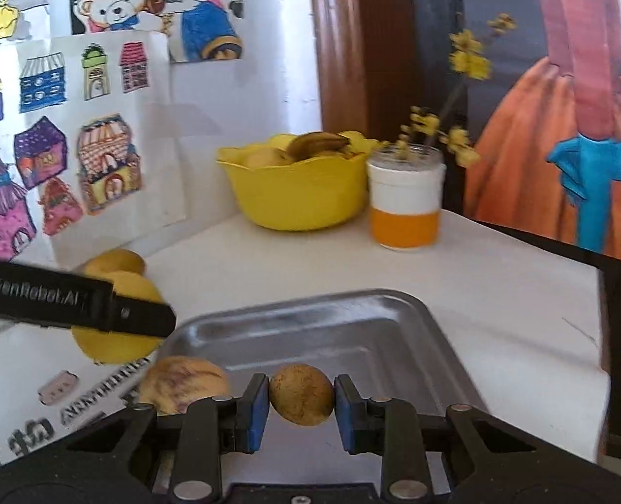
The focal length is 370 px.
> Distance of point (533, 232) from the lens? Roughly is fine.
61cm
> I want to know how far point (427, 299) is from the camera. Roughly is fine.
31cm
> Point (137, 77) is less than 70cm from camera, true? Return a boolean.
true
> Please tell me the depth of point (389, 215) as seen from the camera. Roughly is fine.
38cm
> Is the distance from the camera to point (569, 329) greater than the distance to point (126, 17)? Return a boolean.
false
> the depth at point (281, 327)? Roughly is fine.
28cm
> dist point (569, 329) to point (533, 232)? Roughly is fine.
43cm
